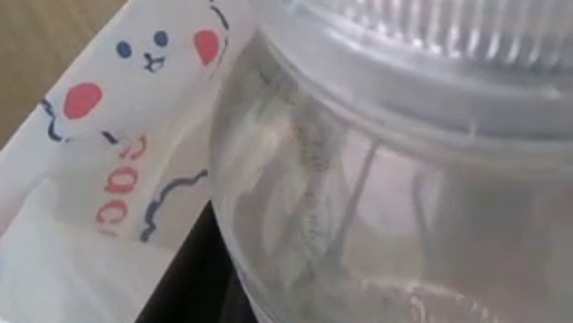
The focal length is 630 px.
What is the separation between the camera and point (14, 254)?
0.161m

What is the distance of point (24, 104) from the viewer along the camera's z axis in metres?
0.330

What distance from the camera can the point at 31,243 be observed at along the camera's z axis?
16.6 centimetres

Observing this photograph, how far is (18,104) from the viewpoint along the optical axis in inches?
13.03

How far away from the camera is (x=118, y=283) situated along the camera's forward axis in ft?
0.564

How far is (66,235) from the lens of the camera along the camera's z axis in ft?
0.571

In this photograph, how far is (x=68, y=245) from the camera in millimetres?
173

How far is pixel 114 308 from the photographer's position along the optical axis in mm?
163

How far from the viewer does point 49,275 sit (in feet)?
0.529
